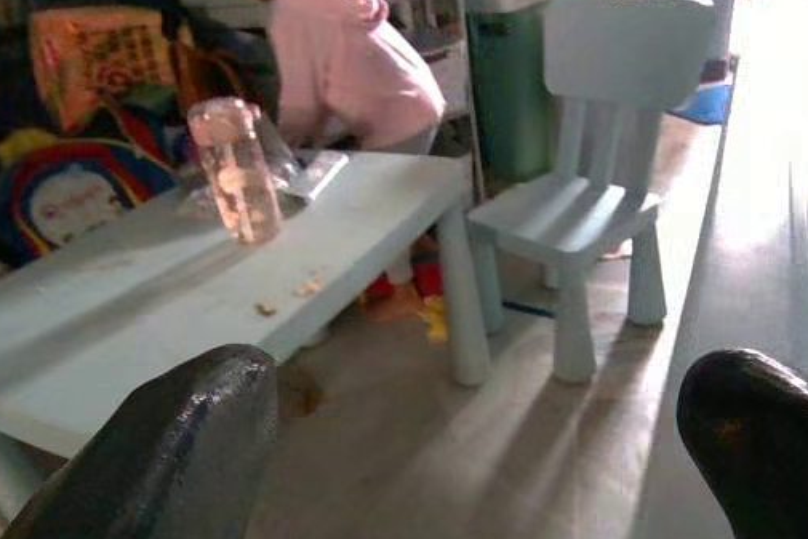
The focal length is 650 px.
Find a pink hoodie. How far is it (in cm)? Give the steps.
Pixel: (349, 67)
Edge pixels: (282, 88), (396, 31)
Apparent span = sqrt((396 - 282)^2 + (88 - 31)^2) = 127 px
Physical span: about 23.1 cm
Distance from the camera = focal length * physical span / apparent span = 650 * 23.1 / 127 = 118.2 cm
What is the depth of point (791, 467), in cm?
7.5
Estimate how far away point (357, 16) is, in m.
1.097
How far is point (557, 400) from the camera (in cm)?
116.2
